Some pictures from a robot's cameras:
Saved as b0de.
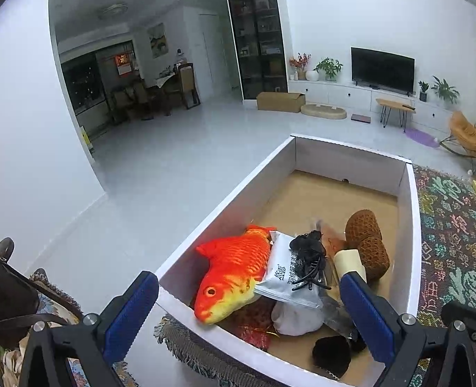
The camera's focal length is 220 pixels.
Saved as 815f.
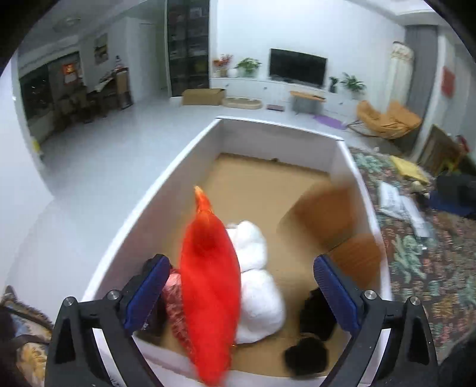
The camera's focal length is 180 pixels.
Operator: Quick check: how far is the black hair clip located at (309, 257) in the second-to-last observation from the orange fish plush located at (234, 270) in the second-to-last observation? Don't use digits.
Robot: eleven centimetres
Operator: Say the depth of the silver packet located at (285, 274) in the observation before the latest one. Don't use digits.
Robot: twenty-six centimetres
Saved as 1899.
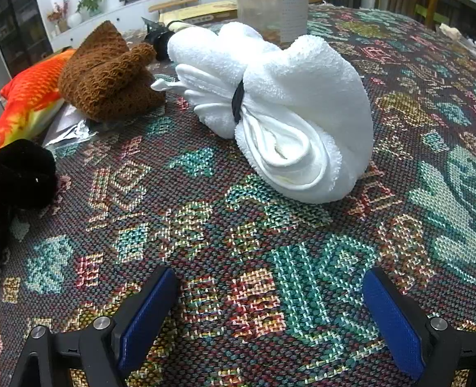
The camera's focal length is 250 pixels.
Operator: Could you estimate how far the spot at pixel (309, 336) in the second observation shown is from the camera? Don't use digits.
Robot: eighteen centimetres
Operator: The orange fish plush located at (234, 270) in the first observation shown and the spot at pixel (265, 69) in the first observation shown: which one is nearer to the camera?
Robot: the orange fish plush located at (234, 270) in the first observation shown
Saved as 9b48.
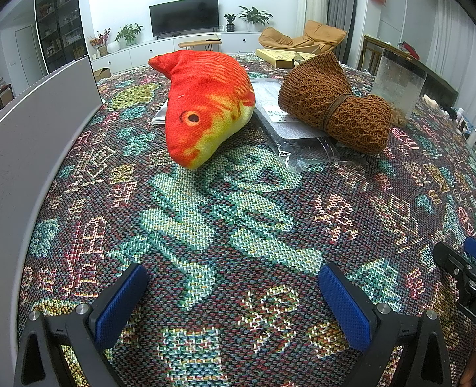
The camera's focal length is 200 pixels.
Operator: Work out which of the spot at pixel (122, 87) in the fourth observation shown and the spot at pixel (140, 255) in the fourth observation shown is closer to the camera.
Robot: the spot at pixel (140, 255) in the fourth observation shown
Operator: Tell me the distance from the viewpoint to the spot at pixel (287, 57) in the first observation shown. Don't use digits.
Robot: two hundred fifty-eight centimetres
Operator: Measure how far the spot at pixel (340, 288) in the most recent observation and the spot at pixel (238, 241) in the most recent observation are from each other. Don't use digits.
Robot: seven centimetres
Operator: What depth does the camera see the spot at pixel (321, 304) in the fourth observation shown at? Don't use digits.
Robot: ten centimetres
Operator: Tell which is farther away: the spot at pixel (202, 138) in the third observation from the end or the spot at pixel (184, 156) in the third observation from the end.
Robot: the spot at pixel (202, 138) in the third observation from the end
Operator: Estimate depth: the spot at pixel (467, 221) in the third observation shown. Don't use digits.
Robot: eleven centimetres
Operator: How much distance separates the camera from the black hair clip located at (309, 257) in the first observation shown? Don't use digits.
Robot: twenty-eight centimetres
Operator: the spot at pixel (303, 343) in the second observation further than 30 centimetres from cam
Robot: no
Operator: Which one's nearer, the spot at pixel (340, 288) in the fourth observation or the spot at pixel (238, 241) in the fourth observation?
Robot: the spot at pixel (340, 288) in the fourth observation
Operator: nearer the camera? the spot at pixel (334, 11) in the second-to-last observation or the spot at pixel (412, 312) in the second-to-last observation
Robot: the spot at pixel (412, 312) in the second-to-last observation
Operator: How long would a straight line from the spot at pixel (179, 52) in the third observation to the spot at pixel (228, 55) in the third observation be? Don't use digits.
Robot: four centimetres
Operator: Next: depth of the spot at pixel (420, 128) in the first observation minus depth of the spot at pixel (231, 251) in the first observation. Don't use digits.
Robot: one hundred sixty-four centimetres
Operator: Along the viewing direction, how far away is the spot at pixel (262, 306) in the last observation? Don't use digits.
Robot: ten centimetres
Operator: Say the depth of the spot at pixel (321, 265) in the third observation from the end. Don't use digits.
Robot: ten centimetres
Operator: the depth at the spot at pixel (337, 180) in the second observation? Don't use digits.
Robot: thirty-seven centimetres
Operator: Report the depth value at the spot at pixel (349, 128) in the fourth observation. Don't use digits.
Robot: fifteen centimetres
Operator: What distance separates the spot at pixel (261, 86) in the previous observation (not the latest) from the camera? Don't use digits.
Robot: eleven centimetres
